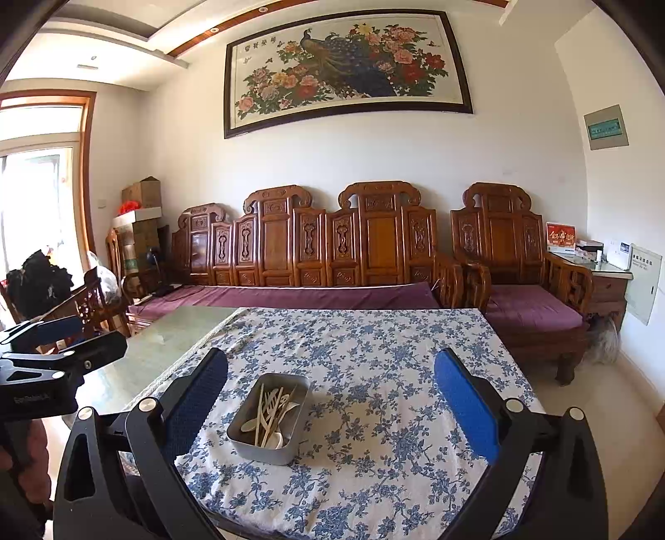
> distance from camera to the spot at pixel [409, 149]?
1.5 m
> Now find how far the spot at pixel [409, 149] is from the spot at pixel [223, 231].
1.5 m
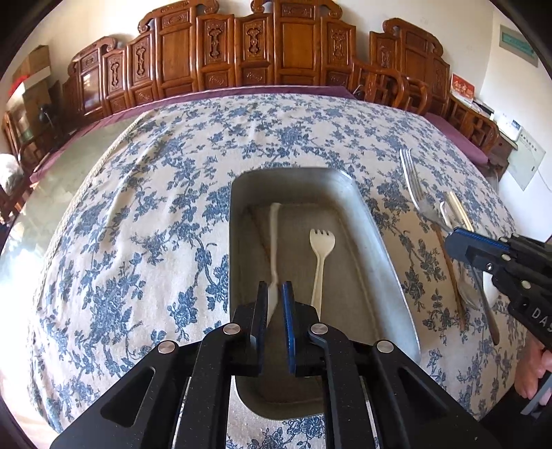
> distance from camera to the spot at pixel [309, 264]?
0.2 m
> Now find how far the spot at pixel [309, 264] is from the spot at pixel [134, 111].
1.3 m
